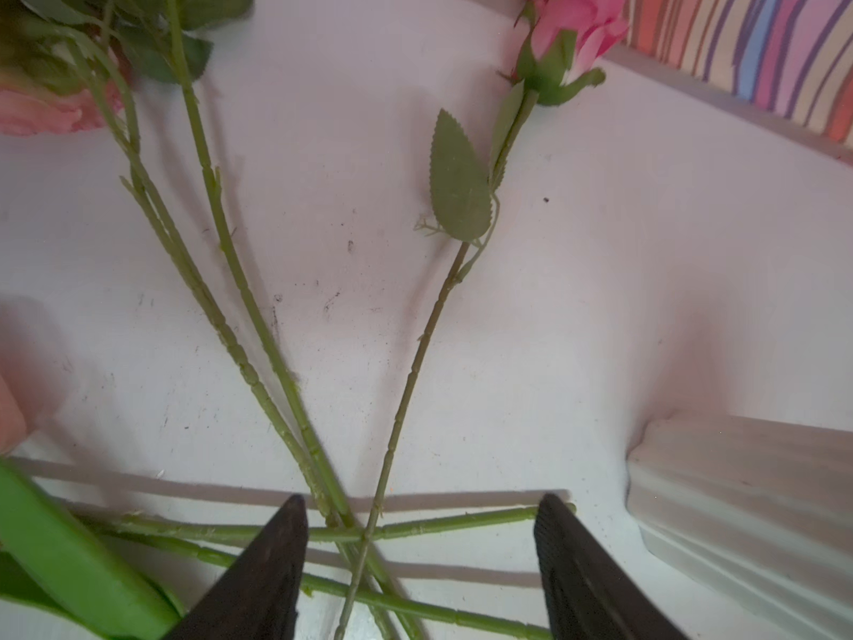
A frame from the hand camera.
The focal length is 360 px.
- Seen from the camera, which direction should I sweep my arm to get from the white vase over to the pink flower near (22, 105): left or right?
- left
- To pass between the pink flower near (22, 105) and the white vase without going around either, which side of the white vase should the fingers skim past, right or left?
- left
